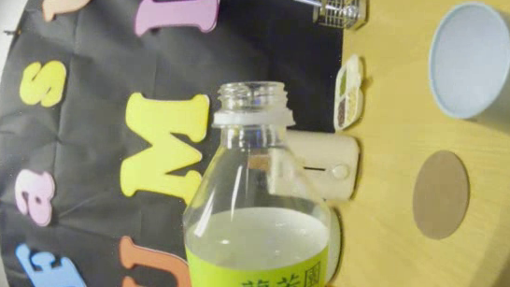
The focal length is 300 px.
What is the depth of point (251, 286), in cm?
10.1
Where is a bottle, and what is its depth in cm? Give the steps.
Location: (256, 216)
Edges: (185, 245), (327, 245)
Span in pixels = 327 − 185 = 142 px
Real span ≈ 5.5 cm
Distance = focal length × real span / span in pixels = 300 × 5.5 / 142 = 11.6 cm
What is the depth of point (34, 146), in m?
0.904
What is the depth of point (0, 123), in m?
0.896
